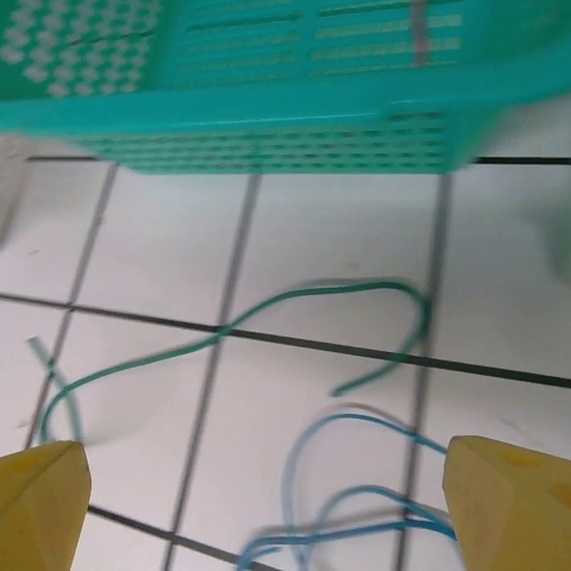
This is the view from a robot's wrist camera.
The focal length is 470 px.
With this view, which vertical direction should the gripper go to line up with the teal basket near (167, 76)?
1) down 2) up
2)
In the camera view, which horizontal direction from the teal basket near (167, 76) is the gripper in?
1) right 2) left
1)
